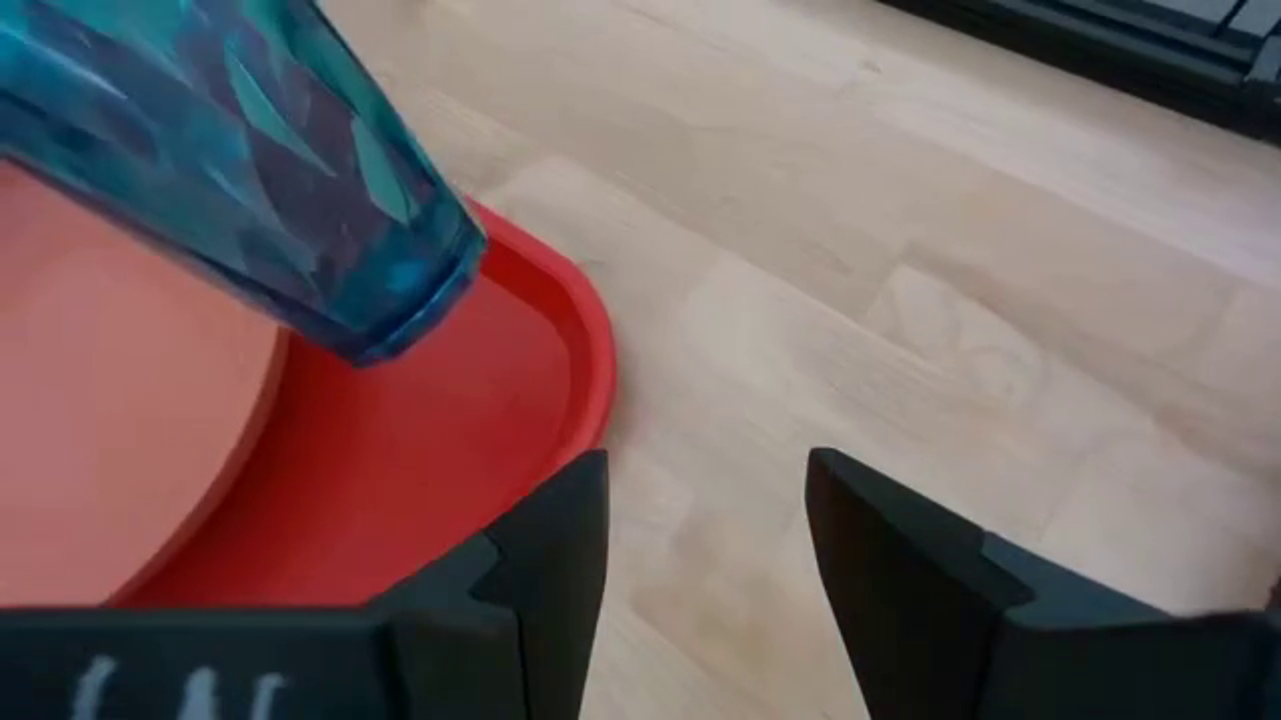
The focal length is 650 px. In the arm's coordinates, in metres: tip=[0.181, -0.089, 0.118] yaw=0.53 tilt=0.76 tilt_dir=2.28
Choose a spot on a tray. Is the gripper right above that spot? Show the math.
Tray: pixel (411, 443)
Going straight down, the gripper lands at: (734, 552)
Offset right in the image ≈ -0.125 m
Offset up in the image ≈ 0.043 m
Image right, in the arm's axes = (cos(yaw), sin(yaw)) = (cos(0.53), sin(0.53)) = (0.863, 0.506)
Image up, in the arm's axes = (-sin(yaw), cos(yaw)) = (-0.506, 0.863)
Move = offset right × image right + offset up × image up = -0.125 × (0.863, 0.506) + 0.043 × (-0.506, 0.863) = (-0.130, -0.026) m
Goal = tip + move = (0.181, -0.089) + (-0.130, -0.026) = (0.051, -0.115) m
Distance to move = √((-0.130)² + (-0.026)²) = 0.133 m
Lined up (within 0.02 m)? 0.133 ≥ 0.02, so no
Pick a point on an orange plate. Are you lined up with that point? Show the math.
Orange plate: pixel (141, 359)
Going straight down, the gripper lands at: (734, 552)
Offset right in the image ≈ -0.258 m
Offset up in the image ≈ 0.085 m
Image right, in the arm's axes = (cos(yaw), sin(yaw)) = (cos(0.53), sin(0.53)) = (0.863, 0.506)
Image up, in the arm's axes = (-sin(yaw), cos(yaw)) = (-0.506, 0.863)
Move = offset right × image right + offset up × image up = -0.258 × (0.863, 0.506) + 0.085 × (-0.506, 0.863) = (-0.266, -0.057) m
Goal = tip + move = (0.181, -0.089) + (-0.266, -0.057) = (-0.085, -0.146) m
Distance to move = √((-0.266)² + (-0.057)²) = 0.272 m
Lined up (within 0.02 m)? 0.272 ≥ 0.02, so no
